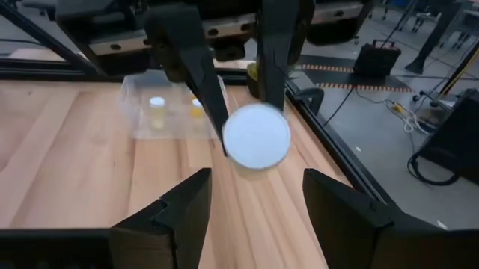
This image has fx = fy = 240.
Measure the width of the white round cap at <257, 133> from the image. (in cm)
2.8 cm
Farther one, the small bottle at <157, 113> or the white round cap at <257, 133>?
The small bottle
